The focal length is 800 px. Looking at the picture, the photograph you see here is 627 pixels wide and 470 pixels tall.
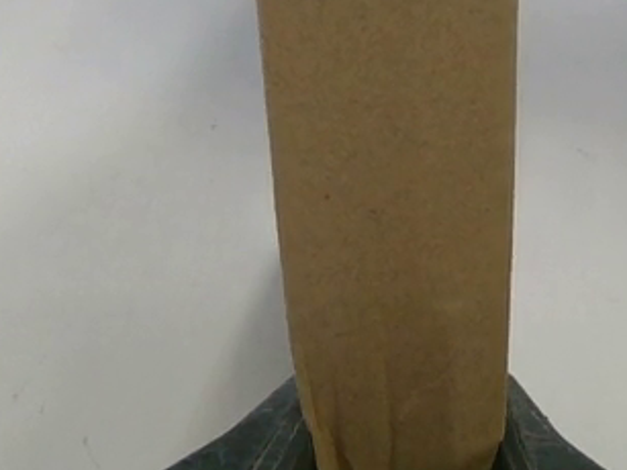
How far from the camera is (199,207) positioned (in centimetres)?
32.6

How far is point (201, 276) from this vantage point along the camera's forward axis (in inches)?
12.04

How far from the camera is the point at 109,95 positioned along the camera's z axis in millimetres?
350

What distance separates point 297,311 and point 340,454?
21 millimetres

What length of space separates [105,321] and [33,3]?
0.531 ft

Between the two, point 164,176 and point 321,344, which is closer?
point 321,344

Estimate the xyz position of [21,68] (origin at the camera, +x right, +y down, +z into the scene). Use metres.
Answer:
(-0.115, -0.066, 0.346)

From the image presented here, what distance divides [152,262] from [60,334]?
0.04 meters

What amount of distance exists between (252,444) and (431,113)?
47 millimetres

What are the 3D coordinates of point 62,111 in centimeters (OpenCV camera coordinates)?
(-9.8, -4.8, 33.8)

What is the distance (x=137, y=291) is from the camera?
0.30 meters

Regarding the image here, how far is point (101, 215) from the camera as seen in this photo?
1.022ft

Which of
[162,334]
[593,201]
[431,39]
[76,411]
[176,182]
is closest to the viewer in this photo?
[431,39]

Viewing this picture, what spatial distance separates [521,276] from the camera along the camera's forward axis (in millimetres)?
347

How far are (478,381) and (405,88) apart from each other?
3.9cm

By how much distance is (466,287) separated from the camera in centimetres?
9.9

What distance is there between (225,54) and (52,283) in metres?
0.15

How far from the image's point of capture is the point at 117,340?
28.2 cm

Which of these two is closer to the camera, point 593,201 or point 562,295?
point 562,295

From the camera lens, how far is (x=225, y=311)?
29.9 centimetres

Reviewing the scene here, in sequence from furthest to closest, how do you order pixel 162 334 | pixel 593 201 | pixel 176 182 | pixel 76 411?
pixel 593 201 → pixel 176 182 → pixel 162 334 → pixel 76 411

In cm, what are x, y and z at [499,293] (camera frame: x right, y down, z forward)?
(2.4, 0.7, 9.9)
